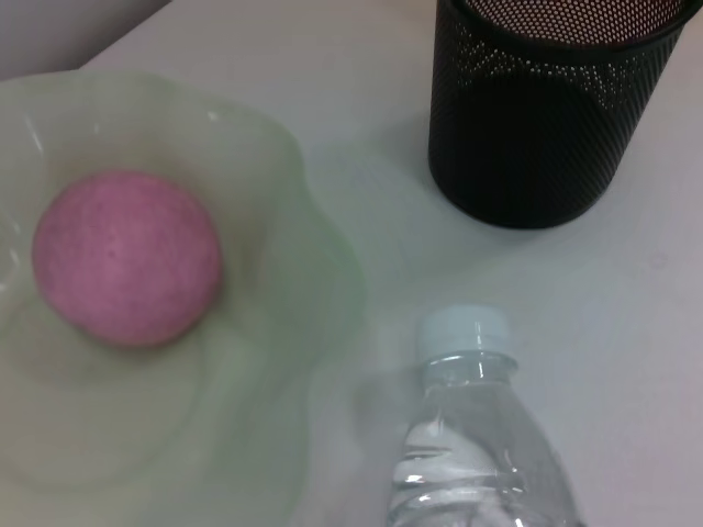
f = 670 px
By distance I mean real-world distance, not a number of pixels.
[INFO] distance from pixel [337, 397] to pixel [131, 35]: 0.227 metres
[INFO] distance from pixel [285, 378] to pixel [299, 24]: 0.191 metres
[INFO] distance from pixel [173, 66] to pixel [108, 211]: 0.138 metres
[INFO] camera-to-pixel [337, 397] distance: 0.257 metres
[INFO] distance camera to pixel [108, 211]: 0.233 metres
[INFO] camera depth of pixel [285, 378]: 0.261 metres
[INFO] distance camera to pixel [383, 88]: 0.325 metres
